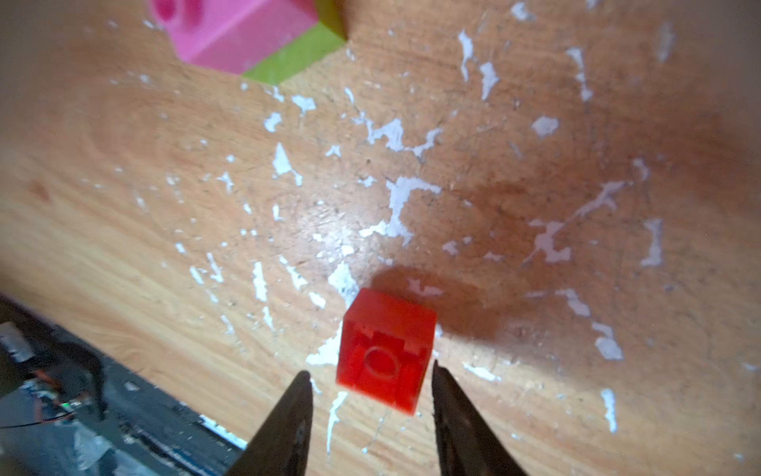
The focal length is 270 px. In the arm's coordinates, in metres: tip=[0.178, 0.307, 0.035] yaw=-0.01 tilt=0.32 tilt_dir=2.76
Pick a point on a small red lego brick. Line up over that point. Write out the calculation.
Small red lego brick: at (389, 326)
Spot straight below the gripper: (376, 377)
Error right in the picture ~ 0.003 m
Error up in the picture ~ 0.017 m
Picture right, in the arm's axes = (cos(yaw), sin(yaw)) = (cos(-0.01), sin(-0.01)) = (1.000, -0.010)
Picture up, in the arm's axes = (-sin(yaw), cos(yaw)) = (0.010, 1.000)
Move = error right * picture right + error up * picture up = 0.003 * (1.000, -0.010) + 0.017 * (0.010, 1.000) = (0.003, 0.017) m
New position = tip + move = (0.178, 0.307) + (0.003, 0.017) = (0.181, 0.324) m
Distance to move = sqrt(0.003**2 + 0.017**2) = 0.017 m
Lined up before the move (within 0.02 m)? 0.017 < 0.02, so yes
